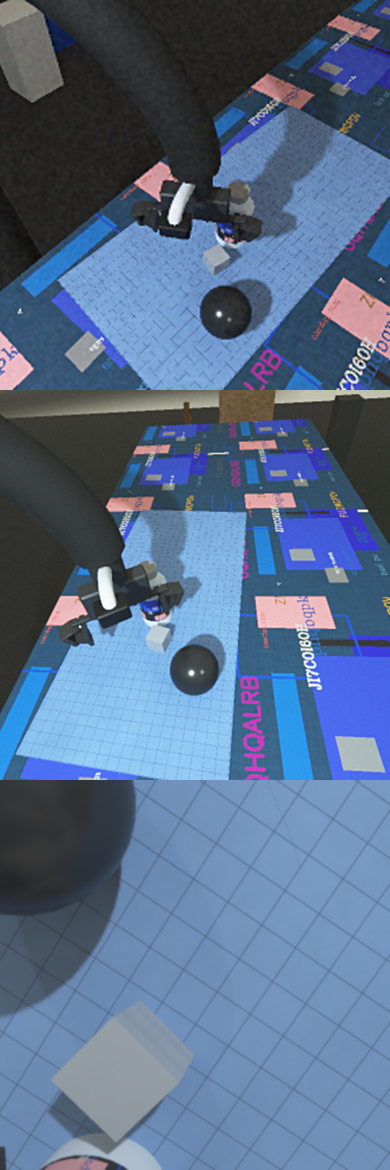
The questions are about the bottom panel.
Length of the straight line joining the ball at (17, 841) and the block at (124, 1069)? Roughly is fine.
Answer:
Roughly 0.07 m
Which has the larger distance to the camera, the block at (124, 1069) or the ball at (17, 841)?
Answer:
The block
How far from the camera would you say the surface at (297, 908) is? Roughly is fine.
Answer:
Roughly 0.14 m
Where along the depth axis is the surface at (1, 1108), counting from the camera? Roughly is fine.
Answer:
Roughly 0.17 m
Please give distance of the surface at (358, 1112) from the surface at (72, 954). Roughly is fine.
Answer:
Roughly 0.12 m
